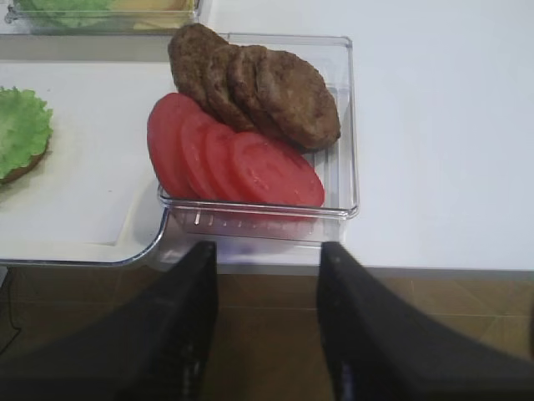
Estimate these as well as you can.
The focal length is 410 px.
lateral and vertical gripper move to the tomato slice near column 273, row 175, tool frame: right by 0.4 centimeters / down by 3.2 centimeters
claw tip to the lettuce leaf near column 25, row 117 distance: 32.0 centimeters
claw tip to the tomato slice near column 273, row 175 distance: 17.8 centimeters
